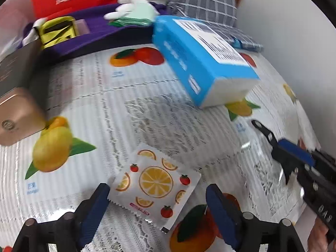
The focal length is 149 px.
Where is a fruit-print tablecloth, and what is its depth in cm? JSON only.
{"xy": [117, 99], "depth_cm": 15.9}
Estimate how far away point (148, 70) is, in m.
0.185
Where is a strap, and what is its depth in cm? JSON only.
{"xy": [260, 127], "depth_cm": 14.5}
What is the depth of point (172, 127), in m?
0.154
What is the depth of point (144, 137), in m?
0.145
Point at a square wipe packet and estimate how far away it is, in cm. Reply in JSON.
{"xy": [156, 189], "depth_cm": 12.7}
